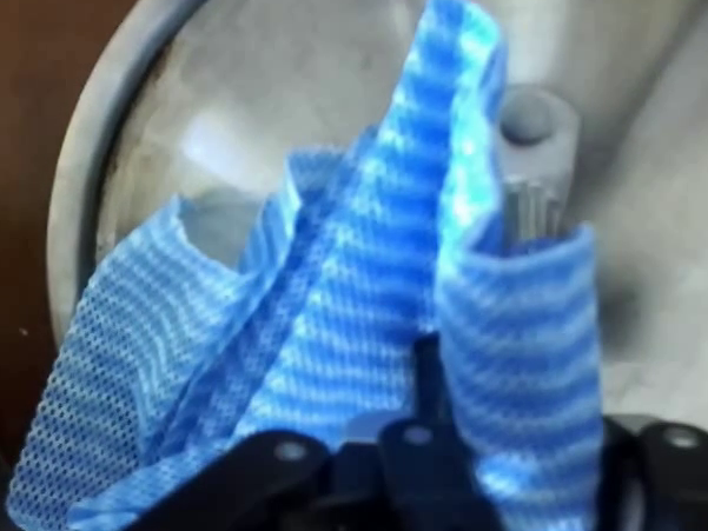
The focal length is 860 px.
The blue towel @ <350, 309> has a depth from the camera of 16.1 centimeters.
Along the camera's viewing axis, point <194, 60> is 19.7 centimeters out.
Seen from the camera, of point <409, 274> and point <356, 460> the further one is point <409, 274>.
Measured from the camera, point <468, 498> is 10.4 centimeters away.
Along the camera's viewing axis, point <614, 38> is 18.7 centimeters out.
The estimated depth of point <232, 493> from the camera is 11.0 centimeters.
The distance between the lens and point <541, 329> is 13.2 centimeters.
In the real scene, point <232, 493> and the blue towel @ <350, 309> are separated by 5.7 centimeters, point to point.
